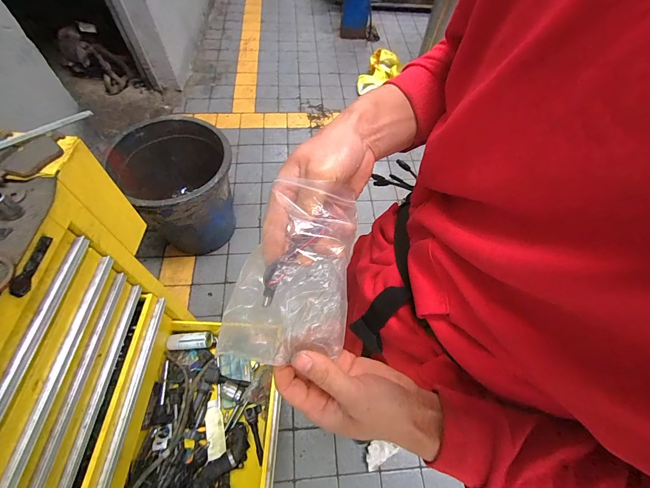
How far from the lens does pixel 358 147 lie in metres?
0.291

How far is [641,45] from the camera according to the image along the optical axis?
0.495 feet

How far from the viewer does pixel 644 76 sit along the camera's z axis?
150mm

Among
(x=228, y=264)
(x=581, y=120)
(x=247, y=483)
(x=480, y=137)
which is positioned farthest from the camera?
(x=228, y=264)

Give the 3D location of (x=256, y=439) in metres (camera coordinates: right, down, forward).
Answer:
(-0.223, 0.641, 1.007)

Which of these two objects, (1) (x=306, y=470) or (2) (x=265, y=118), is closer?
(1) (x=306, y=470)

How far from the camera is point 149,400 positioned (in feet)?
3.256

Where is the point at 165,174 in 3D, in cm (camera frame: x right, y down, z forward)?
(-77.4, -33.9, 149.1)

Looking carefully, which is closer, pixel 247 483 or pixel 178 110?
pixel 247 483

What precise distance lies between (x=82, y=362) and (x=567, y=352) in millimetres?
760

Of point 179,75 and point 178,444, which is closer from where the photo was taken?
point 178,444

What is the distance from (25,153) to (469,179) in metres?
0.659

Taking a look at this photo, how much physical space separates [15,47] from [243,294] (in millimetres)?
1282

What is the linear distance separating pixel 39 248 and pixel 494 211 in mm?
617

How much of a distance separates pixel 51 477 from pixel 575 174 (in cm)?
87.6

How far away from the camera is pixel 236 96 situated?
7.398 feet

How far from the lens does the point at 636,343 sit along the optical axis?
0.166 meters

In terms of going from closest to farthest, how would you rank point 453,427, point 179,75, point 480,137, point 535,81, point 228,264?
point 535,81, point 480,137, point 453,427, point 228,264, point 179,75

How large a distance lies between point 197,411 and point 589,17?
47.86 inches

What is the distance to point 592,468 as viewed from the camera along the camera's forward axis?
10.15 inches

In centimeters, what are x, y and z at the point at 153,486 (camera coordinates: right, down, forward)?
(-48.6, 68.7, 87.1)

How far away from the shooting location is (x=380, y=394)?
0.267 m

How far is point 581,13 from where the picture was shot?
0.172m
